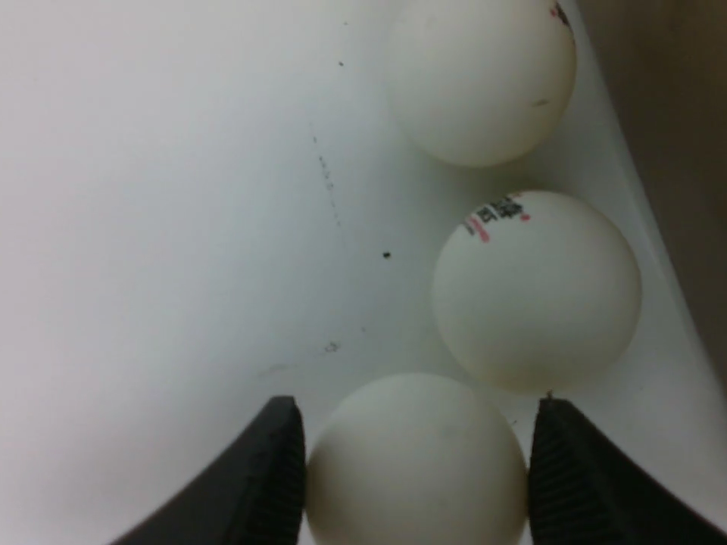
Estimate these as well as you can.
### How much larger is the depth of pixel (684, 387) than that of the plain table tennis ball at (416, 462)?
approx. 0.046 m

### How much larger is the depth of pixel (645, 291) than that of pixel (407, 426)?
approx. 0.048 m

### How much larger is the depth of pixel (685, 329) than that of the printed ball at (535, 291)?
approx. 0.039 m

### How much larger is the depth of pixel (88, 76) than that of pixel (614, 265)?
approx. 0.038 m

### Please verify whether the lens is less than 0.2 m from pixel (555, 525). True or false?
true

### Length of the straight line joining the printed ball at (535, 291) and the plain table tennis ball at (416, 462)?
approx. 0.035 m

